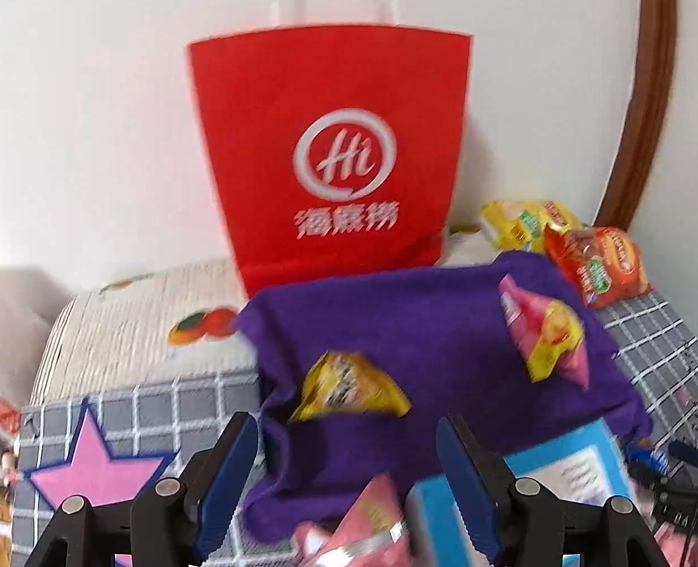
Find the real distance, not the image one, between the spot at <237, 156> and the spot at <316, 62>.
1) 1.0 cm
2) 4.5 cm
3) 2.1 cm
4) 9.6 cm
4
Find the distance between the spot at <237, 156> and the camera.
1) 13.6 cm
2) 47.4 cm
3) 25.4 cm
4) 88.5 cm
3
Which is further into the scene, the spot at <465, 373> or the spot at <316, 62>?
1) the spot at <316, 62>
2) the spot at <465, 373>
2
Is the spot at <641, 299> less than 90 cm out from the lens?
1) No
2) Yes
2
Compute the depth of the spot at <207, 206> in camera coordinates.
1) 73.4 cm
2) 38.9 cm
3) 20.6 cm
2
